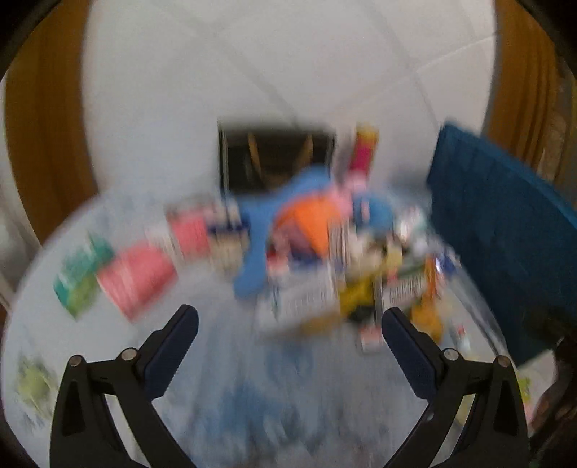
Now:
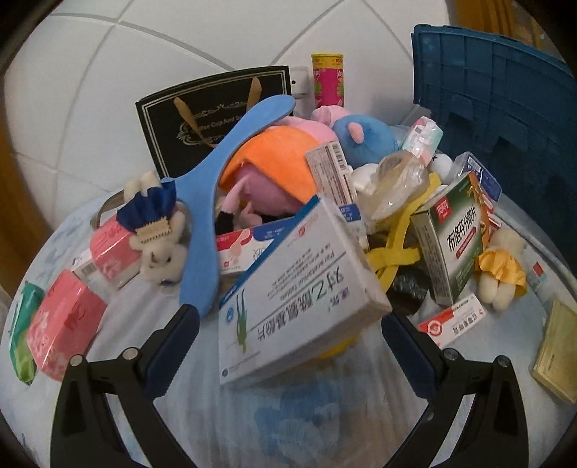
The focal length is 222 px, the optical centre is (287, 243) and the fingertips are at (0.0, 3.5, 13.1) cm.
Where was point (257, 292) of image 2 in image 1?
[286, 294]
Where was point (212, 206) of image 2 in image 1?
[267, 235]
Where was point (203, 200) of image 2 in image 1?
[262, 228]
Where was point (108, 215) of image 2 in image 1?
[186, 212]
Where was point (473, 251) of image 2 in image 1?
[409, 307]
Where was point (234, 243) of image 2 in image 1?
[277, 263]
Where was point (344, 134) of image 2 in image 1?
[358, 208]
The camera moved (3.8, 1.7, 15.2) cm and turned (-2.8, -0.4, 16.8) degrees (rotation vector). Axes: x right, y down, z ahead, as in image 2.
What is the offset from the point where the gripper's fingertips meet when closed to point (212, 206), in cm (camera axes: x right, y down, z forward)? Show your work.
Same point in image 1: (267, 235)
Lens distortion: too large to triangulate
Depth ≈ 20.5 cm
Right of the camera ≈ -7.3 cm
Down from the camera ≈ -3.5 cm
Offset = (right, down, depth) - fingertips = (-7.3, -3.5, 20.5) - (0.0, 3.5, 13.1) = (-7.3, -7.0, 7.4) cm
Between the fingers? no
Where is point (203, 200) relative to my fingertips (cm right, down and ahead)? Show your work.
Same point in image 1: (262, 228)
Lens distortion: too large to triangulate
Depth ≈ 21.2 cm
Right of the camera ≈ -8.5 cm
Down from the camera ≈ -4.3 cm
Offset = (right, down, depth) - fingertips = (-8.5, -4.3, 21.2) - (0.0, 3.5, 13.1) = (-8.5, -7.8, 8.1) cm
Between the fingers? no
